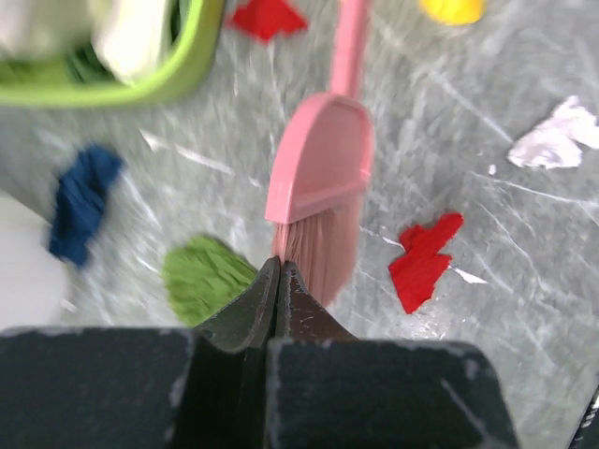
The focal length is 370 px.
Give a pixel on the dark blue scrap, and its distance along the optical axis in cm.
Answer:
(81, 200), 31.9 cm

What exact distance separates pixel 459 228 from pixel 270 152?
170 millimetres

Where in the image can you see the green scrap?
[202,276]

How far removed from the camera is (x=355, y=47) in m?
0.165

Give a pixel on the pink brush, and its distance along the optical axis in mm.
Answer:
[324,187], 162 mm

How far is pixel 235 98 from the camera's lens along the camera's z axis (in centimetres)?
32.8

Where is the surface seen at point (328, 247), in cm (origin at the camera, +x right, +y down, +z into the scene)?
(1.5, 1.0, 18.2)

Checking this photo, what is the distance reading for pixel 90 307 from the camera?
0.345 metres

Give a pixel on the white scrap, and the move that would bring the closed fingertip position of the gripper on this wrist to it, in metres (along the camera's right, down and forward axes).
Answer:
(556, 136), offset (0.196, -0.085, 0.118)

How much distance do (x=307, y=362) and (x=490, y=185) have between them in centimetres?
30.3

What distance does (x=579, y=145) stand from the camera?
10.96 inches

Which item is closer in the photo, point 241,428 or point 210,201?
point 241,428

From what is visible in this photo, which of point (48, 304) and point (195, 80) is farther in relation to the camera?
point (48, 304)

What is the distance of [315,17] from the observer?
318 mm

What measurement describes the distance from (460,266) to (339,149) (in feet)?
0.586

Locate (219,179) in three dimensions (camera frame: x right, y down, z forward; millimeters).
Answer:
(-70, -43, 328)

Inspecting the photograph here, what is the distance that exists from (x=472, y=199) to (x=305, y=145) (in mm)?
210

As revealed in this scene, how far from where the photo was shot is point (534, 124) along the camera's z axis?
286 millimetres

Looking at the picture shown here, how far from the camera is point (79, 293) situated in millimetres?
347

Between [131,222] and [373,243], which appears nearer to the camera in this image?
[373,243]

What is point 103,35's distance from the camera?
0.908 feet
